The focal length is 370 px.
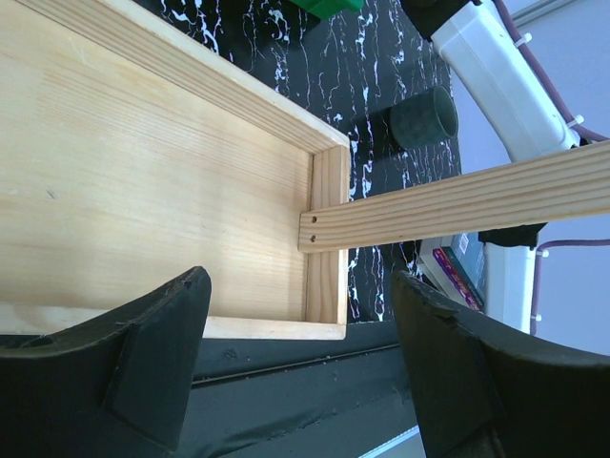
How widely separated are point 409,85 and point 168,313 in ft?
2.407

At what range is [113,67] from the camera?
0.983ft

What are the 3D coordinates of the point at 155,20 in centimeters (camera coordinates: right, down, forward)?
(-11.6, -16.3, 28.2)

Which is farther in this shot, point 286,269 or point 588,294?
point 588,294

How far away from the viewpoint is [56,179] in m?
0.259

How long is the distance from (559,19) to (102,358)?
1.117 meters

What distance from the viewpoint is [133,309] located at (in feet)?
0.332

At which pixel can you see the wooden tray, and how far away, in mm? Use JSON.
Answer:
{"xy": [144, 172], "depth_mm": 307}

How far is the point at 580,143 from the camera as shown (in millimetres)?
386

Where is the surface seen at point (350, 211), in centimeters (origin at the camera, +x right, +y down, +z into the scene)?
(4.5, -2.2, 38.4)

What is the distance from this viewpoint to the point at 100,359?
0.232ft

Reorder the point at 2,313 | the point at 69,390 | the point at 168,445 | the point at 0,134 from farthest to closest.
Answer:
the point at 0,134 > the point at 2,313 > the point at 168,445 > the point at 69,390

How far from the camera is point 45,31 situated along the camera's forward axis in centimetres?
26.7

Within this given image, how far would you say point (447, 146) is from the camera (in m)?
0.827

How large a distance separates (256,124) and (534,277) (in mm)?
397

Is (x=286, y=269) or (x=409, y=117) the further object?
(x=409, y=117)

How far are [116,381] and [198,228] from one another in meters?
0.268

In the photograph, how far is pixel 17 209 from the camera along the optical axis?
24.1 cm
